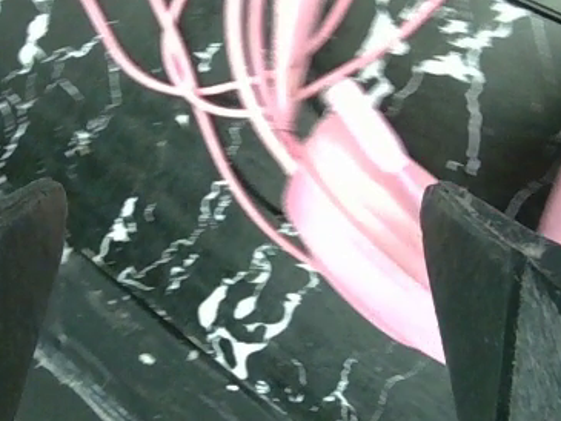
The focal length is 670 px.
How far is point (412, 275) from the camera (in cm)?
19.9
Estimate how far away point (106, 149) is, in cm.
35.3
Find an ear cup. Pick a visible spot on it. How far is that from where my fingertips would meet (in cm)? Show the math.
Where the fingertips would meet: pixel (239, 196), depth ~ 14.9 cm
Ear cup: pixel (352, 202), depth ~ 21.1 cm
Ahead = object depth - fingertip depth = 21.1 - 14.9 = 6.2 cm
Right of the fingertips ~ 3.3 cm
Down from the fingertips ~ 0.9 cm
Straight-line distance = sqrt(ahead**2 + right**2 + down**2) = sqrt(6.2**2 + 3.3**2 + 0.9**2) = 7.1 cm
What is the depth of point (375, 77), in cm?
30.0
